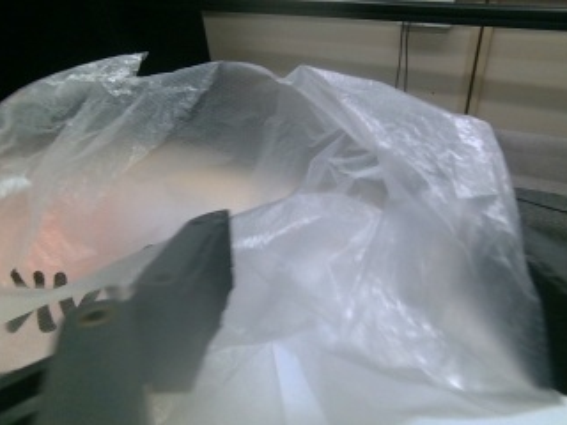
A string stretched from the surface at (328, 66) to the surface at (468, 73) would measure 51 cm.
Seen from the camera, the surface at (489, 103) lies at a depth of 127 cm.
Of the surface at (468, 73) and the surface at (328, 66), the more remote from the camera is the surface at (328, 66).
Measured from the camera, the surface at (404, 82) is 135 cm away.
